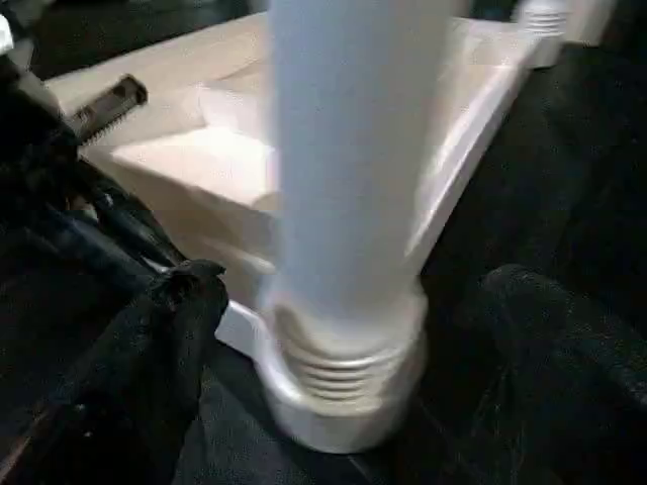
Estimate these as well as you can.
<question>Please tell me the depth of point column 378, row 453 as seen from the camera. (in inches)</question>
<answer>Around 6.0 inches.</answer>
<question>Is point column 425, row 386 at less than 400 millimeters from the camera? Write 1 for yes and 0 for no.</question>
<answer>1</answer>
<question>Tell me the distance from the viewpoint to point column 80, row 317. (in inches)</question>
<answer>7.8 inches.</answer>
